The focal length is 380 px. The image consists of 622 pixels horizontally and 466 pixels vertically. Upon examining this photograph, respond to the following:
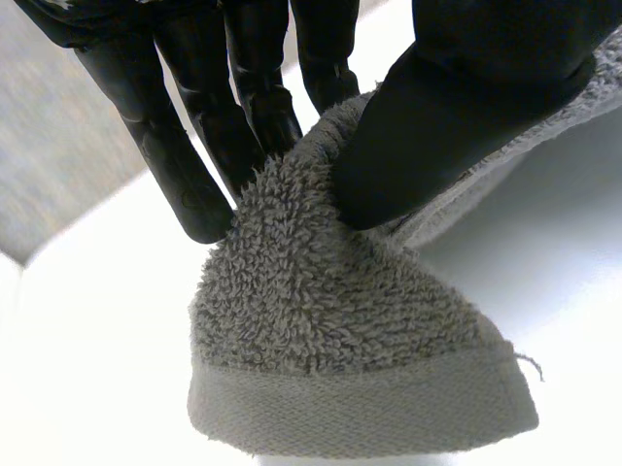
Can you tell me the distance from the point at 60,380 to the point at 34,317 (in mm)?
172

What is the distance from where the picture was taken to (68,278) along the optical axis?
559mm

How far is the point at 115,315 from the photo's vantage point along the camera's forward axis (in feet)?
1.441

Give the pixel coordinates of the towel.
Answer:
[330, 321]

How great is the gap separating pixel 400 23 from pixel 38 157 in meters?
0.681

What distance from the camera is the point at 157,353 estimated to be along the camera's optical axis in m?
0.360

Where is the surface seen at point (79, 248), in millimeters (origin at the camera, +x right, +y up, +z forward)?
(-376, -19, 612)

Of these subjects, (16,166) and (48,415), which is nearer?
(48,415)

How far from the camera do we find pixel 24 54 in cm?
55.7

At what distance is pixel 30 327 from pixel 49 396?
16.2 cm

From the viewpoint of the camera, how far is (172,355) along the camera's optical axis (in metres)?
0.350

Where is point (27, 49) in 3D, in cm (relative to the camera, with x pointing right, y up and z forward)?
(-41.7, 27.6, 55.6)

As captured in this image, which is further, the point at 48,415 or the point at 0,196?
the point at 0,196

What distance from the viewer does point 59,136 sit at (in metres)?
0.622

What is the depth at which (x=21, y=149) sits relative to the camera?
1.985ft

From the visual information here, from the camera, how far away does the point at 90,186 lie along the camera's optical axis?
0.677m

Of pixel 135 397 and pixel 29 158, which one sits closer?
pixel 135 397

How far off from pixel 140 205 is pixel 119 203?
0.231ft
